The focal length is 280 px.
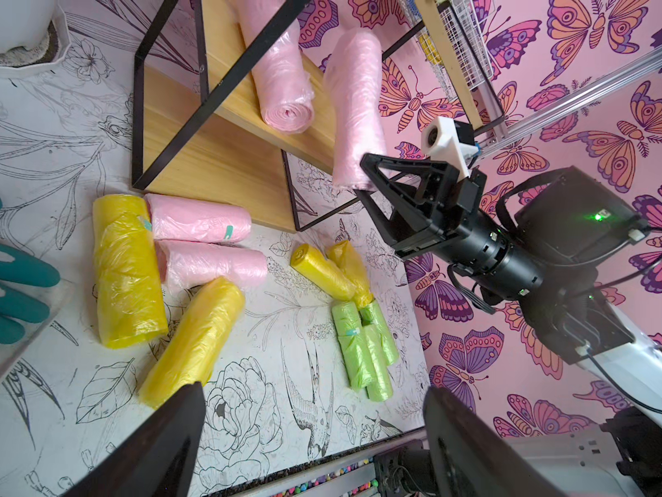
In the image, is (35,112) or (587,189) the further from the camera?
(35,112)

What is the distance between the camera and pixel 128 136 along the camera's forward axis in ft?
1.121

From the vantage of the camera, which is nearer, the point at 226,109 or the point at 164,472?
the point at 164,472

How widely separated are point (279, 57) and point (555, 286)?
1.088 feet

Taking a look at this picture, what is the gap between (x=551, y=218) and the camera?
25.0 cm

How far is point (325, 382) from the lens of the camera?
0.485 metres

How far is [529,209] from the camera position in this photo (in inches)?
10.46

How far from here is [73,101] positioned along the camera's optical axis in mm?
302

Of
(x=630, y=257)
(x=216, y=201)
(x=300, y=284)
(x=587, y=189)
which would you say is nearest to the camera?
(x=587, y=189)

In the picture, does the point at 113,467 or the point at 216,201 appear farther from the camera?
the point at 216,201

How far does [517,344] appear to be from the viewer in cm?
78.1

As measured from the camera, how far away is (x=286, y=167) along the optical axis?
1.907ft

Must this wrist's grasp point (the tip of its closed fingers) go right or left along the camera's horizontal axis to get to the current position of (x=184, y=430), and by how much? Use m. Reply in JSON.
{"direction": "left", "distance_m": 0.039}

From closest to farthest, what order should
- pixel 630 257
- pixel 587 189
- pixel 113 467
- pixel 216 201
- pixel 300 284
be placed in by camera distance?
pixel 113 467 → pixel 587 189 → pixel 216 201 → pixel 300 284 → pixel 630 257

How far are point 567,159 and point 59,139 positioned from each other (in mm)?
1102

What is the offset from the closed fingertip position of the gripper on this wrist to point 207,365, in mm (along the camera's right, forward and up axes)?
(-126, 194, -67)

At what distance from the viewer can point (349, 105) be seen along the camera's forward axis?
28.5 centimetres

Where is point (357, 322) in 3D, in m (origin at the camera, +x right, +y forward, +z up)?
(0.049, 0.542, -0.133)

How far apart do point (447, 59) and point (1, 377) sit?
447 mm

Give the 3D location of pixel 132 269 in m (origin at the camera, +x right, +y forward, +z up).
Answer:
(-0.190, 0.256, -0.018)

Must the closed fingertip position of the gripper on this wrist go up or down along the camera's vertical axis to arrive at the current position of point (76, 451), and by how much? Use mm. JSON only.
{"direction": "down", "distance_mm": 110}

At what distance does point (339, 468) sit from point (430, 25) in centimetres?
54.4

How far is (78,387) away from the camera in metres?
0.235

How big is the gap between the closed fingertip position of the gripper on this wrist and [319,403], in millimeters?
408

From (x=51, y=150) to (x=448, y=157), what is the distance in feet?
1.354

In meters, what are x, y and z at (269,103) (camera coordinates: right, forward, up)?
(-0.061, 0.265, 0.132)

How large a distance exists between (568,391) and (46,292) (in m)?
0.976
